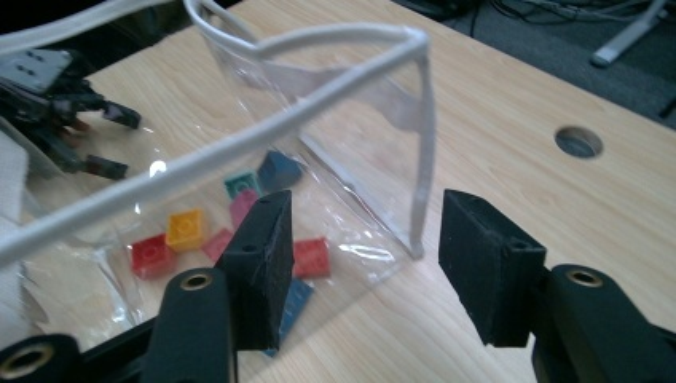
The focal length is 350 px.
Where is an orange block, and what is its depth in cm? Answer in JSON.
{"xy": [187, 230], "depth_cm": 32.3}
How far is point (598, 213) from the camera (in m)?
0.331
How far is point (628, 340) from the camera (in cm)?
5.2
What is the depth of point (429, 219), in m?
0.338
